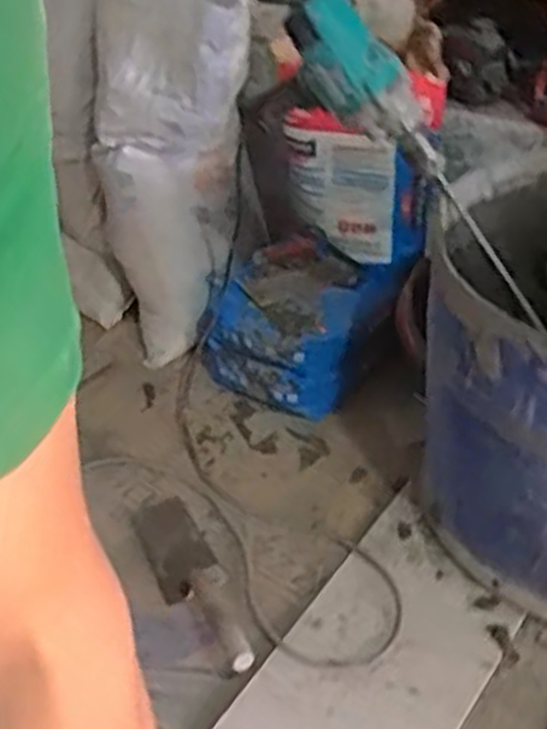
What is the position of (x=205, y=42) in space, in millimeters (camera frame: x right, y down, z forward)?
(-99, -469, 1327)

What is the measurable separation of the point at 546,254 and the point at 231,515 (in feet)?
2.073

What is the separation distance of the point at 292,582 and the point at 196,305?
568mm

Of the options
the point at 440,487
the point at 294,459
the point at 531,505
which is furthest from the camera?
the point at 294,459

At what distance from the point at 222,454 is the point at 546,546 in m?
0.574

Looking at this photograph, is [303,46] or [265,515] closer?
[303,46]

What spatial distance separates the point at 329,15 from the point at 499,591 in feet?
2.549

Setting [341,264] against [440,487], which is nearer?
[440,487]

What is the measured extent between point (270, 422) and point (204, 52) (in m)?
0.591

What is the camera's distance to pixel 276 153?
1683mm

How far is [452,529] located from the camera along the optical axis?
1271 mm

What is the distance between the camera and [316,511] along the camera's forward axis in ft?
4.473

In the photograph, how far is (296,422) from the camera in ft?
4.901

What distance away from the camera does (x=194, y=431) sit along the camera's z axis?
1496mm

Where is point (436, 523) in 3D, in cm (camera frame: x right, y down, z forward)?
(24.0, 23.4, 129.6)

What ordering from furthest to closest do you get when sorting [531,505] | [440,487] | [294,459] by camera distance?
[294,459] → [440,487] → [531,505]

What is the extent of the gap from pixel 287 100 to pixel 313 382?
489 mm

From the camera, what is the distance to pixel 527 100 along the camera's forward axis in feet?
4.614

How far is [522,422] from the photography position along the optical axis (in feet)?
3.304

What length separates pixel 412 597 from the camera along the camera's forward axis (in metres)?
1.214

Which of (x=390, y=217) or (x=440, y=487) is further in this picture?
(x=390, y=217)

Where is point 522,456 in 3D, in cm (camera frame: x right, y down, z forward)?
(29.1, 10.7, 103.4)

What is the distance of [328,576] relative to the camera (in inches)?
50.15
